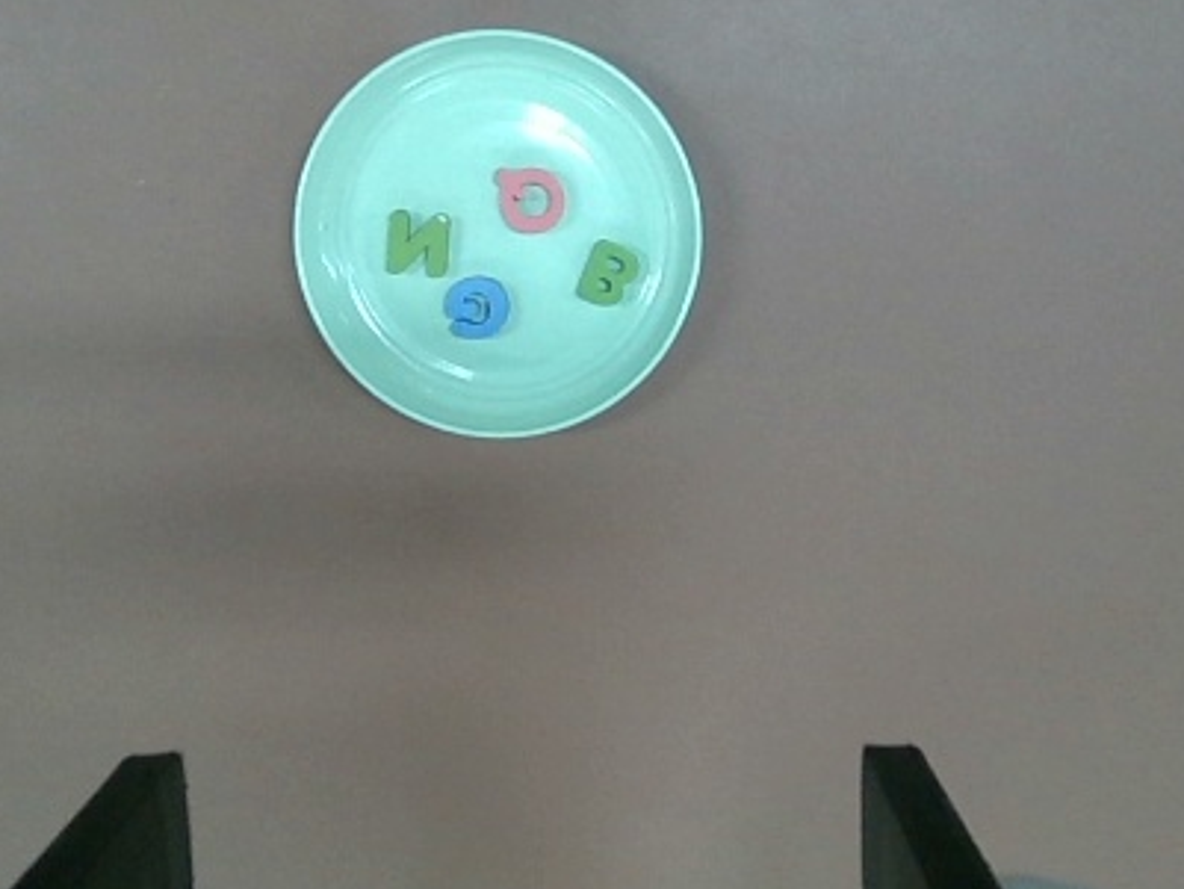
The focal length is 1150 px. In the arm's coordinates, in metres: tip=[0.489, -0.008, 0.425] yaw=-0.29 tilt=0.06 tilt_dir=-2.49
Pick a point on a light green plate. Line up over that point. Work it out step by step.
Light green plate: at (497, 237)
Where the gripper would land: (601, 332)
Error right in the picture ≈ -0.052 m
Error up in the picture ≈ 0.048 m
Picture right, in the arm's axes = (cos(yaw), sin(yaw)) = (cos(-0.29), sin(-0.29)) = (0.958, -0.286)
Picture up, in the arm's axes = (-sin(yaw), cos(yaw)) = (0.286, 0.958)
Move = error right × picture right + error up × picture up = -0.052 × (0.958, -0.286) + 0.048 × (0.286, 0.958) = (-0.036, 0.061) m
Target = tip + move = (0.489, -0.008) + (-0.036, 0.061) = (0.453, 0.053) m
Distance to move = √((-0.036)² + 0.061²) = 0.071 m
Lined up before moving (within 0.02 m)? 0.071 ≥ 0.02, so no
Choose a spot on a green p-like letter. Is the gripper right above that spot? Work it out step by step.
Green p-like letter: at (411, 243)
Where the gripper would land: (601, 332)
Error right in the picture ≈ -0.095 m
Error up in the picture ≈ 0.046 m
Picture right, in the arm's axes = (cos(yaw), sin(yaw)) = (cos(-0.29), sin(-0.29)) = (0.958, -0.286)
Picture up, in the arm's axes = (-sin(yaw), cos(yaw)) = (0.286, 0.958)
Move = error right × picture right + error up × picture up = -0.095 × (0.958, -0.286) + 0.046 × (0.286, 0.958) = (-0.078, 0.071) m
Target = tip + move = (0.489, -0.008) + (-0.078, 0.071) = (0.411, 0.063) m
Distance to move = √((-0.078)² + 0.071²) = 0.105 m
Lined up (within 0.02 m)? 0.105 ≥ 0.02, so no
